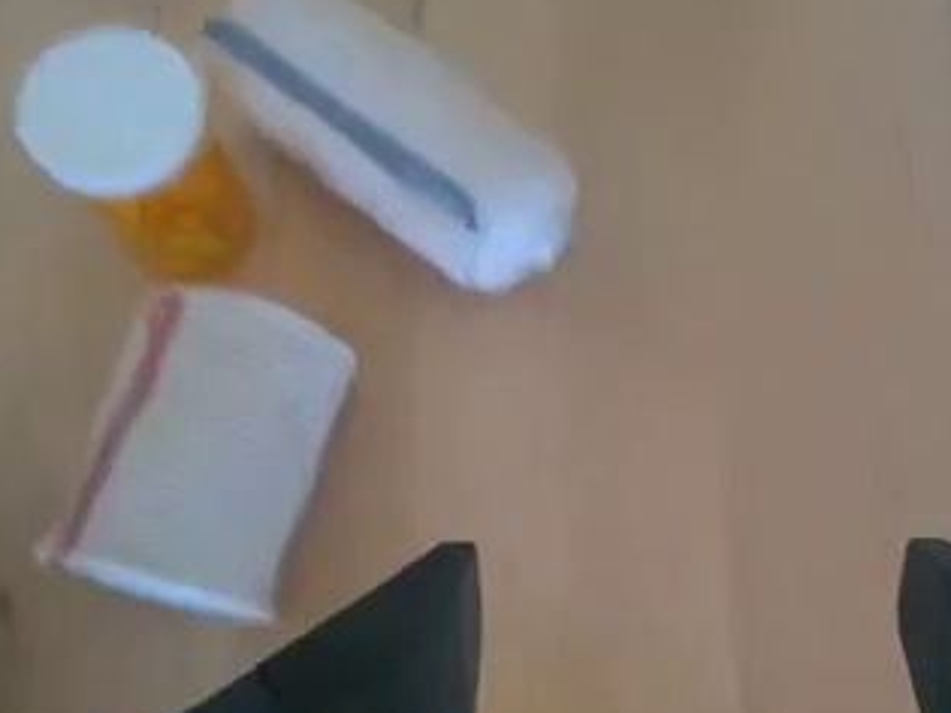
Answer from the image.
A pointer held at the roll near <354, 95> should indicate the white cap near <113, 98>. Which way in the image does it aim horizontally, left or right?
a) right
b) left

b

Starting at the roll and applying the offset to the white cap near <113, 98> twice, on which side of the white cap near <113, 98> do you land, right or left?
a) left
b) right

a

